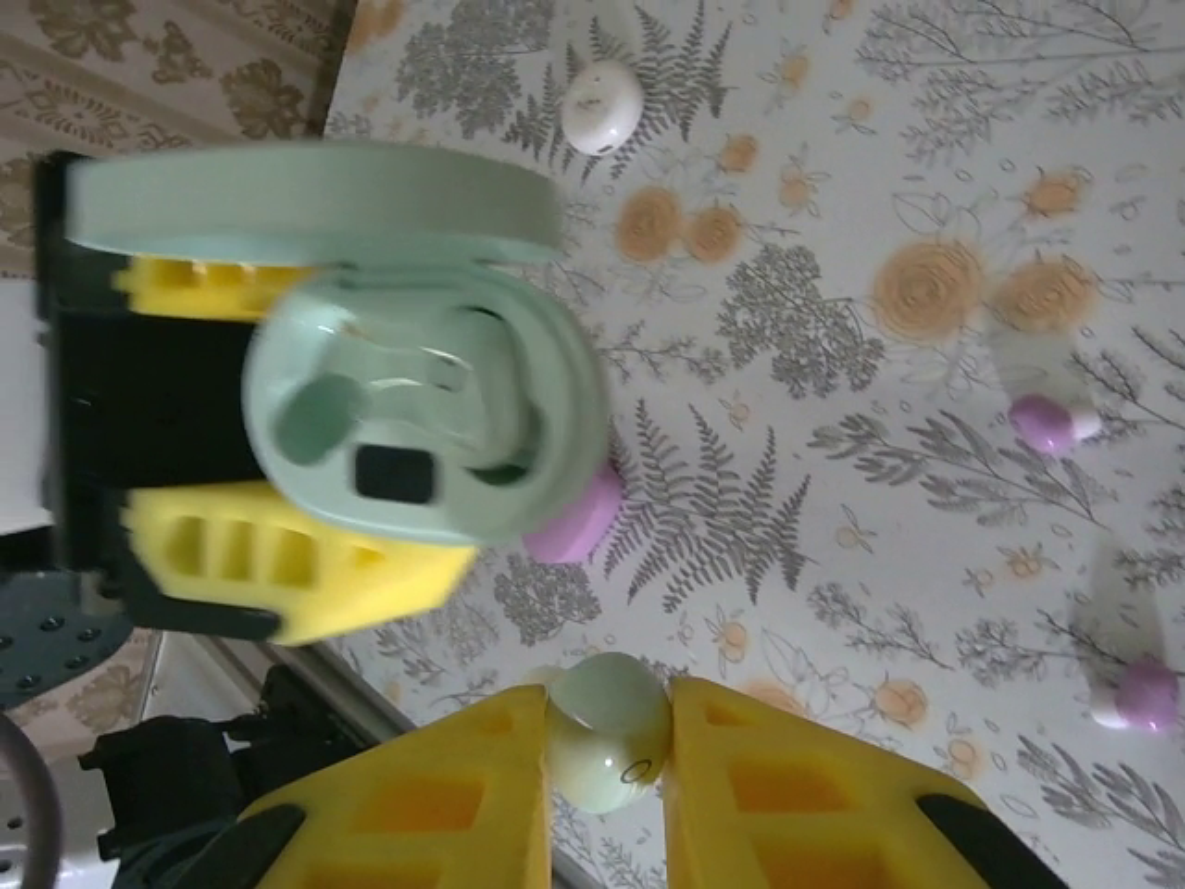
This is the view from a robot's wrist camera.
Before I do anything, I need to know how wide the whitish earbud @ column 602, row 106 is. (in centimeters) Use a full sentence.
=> A gripper closing on the whitish earbud @ column 602, row 106 needs an opening of about 4.8 cm.
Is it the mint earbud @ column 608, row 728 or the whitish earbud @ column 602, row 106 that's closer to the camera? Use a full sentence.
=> Of the mint earbud @ column 608, row 728 and the whitish earbud @ column 602, row 106, the shallower in depth is the mint earbud.
